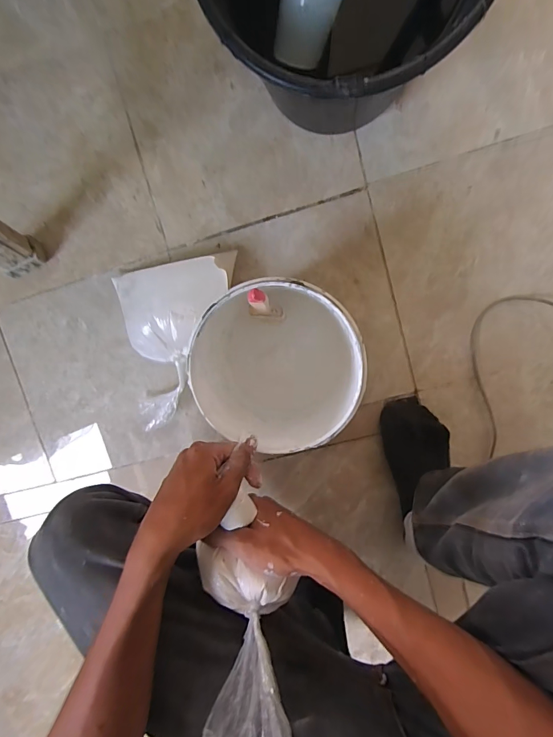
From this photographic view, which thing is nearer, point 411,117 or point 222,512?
point 222,512

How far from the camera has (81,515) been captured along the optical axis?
367 millimetres

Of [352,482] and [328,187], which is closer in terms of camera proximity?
[328,187]

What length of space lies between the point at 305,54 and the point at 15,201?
1.434ft

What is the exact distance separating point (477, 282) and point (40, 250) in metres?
0.617

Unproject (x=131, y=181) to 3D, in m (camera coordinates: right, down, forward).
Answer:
(-0.204, -0.264, 0.531)

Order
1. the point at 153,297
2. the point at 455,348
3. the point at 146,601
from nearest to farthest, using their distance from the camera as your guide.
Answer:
the point at 146,601
the point at 153,297
the point at 455,348

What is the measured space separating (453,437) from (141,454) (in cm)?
47.7

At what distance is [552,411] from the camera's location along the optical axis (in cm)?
53.3

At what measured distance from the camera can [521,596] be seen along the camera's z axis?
25.2 centimetres

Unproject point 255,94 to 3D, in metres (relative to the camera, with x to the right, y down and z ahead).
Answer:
(-0.029, -0.369, 0.507)

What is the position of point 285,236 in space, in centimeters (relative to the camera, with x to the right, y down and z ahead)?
(1.3, -18.7, 53.5)

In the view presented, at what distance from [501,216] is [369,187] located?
182mm

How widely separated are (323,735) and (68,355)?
1.795ft

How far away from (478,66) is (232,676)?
728 mm

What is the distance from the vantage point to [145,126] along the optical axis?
1.707 feet

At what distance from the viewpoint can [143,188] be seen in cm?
53.4

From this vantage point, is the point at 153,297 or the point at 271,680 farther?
the point at 153,297

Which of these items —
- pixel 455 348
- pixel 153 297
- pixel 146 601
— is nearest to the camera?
pixel 146 601

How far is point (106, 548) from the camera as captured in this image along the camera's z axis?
0.358 m

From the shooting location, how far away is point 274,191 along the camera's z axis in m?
0.530

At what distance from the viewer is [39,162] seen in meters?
0.536

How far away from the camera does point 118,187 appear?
534 mm
